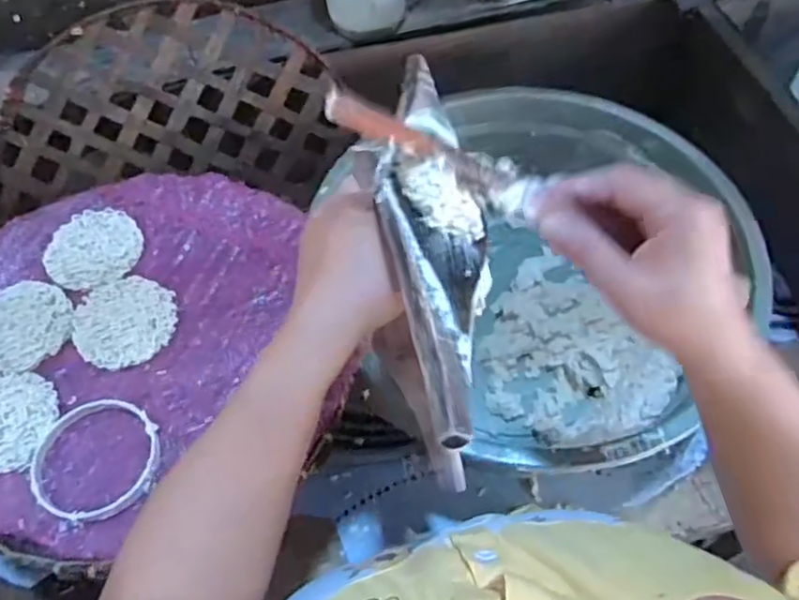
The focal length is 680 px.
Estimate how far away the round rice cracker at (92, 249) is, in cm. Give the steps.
Endpoints: (44, 251), (142, 251)
Real size ≈ 8.6 cm
Apparent size = 142 - 44 = 98 px
Distance = focal length · real size / apparent size = 680 · 8.6 / 98 = 59.7 cm
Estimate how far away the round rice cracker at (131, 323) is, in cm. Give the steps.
Endpoints: (72, 319), (178, 319)
Real size ≈ 8.7 cm
Apparent size = 178 - 72 = 106 px
Distance = focal length · real size / apparent size = 680 · 8.7 / 106 = 55.8 cm
